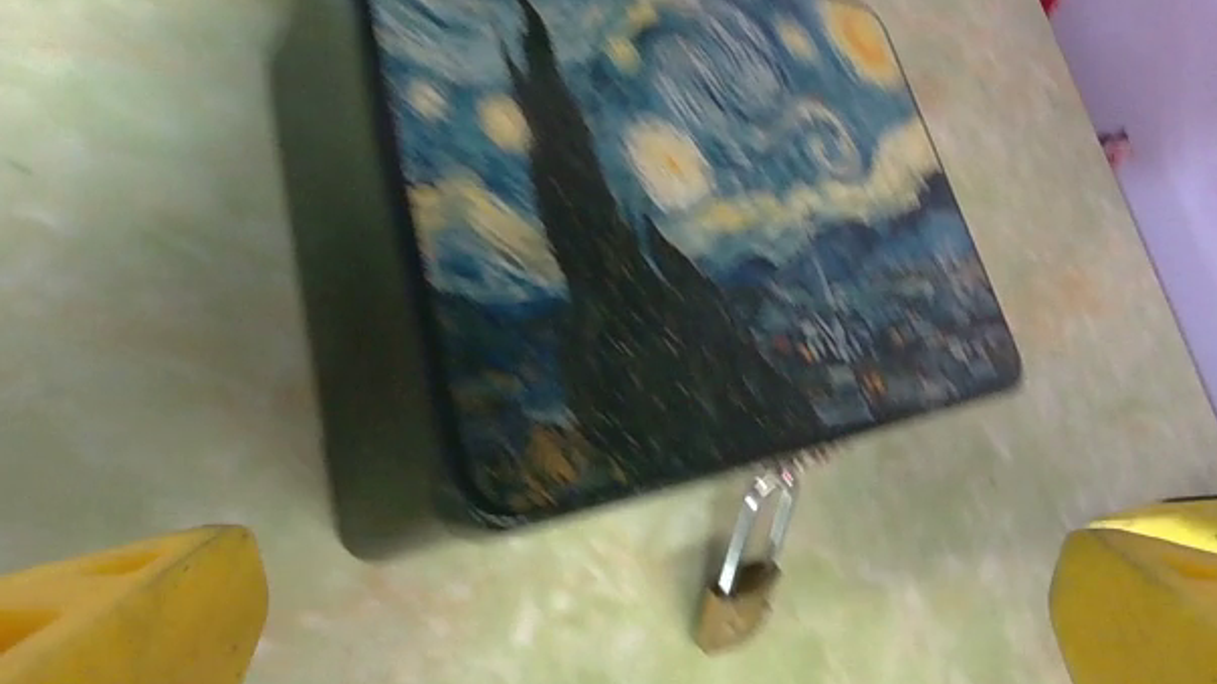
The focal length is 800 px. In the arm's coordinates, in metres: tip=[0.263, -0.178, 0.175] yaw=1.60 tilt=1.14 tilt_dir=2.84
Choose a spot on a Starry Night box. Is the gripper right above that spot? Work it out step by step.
Starry Night box: at (634, 239)
Where the gripper would land: (300, 624)
Offset right in the image: about 0.045 m
Offset up in the image: about 0.095 m
Image right, in the arm's axes = (cos(yaw), sin(yaw)) = (cos(1.60), sin(1.60)) = (-0.029, 1.000)
Image up, in the arm's axes = (-sin(yaw), cos(yaw)) = (-1.000, -0.029)
Move = offset right * image right + offset up * image up = 0.045 * (-0.029, 1.000) + 0.095 * (-1.000, -0.029) = (-0.096, 0.042) m
Target = tip + move = (0.263, -0.178) + (-0.096, 0.042) = (0.167, -0.136) m
Distance to move = sqrt((-0.096)^2 + 0.042^2) = 0.105 m
Lined up (within 0.02 m)? 0.105 >= 0.02, so no
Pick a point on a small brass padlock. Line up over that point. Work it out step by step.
Small brass padlock: at (737, 598)
Where the gripper would land: (300, 624)
Offset right in the image: about 0.133 m
Offset up in the image: about 0.017 m
Image right, in the arm's axes = (cos(yaw), sin(yaw)) = (cos(1.60), sin(1.60)) = (-0.029, 1.000)
Image up, in the arm's axes = (-sin(yaw), cos(yaw)) = (-1.000, -0.029)
Move = offset right * image right + offset up * image up = 0.133 * (-0.029, 1.000) + 0.017 * (-1.000, -0.029) = (-0.021, 0.133) m
Target = tip + move = (0.263, -0.178) + (-0.021, 0.133) = (0.242, -0.045) m
Distance to move = sqrt((-0.021)^2 + 0.133^2) = 0.135 m
Already lined up (within 0.02 m)? 0.135 >= 0.02, so no
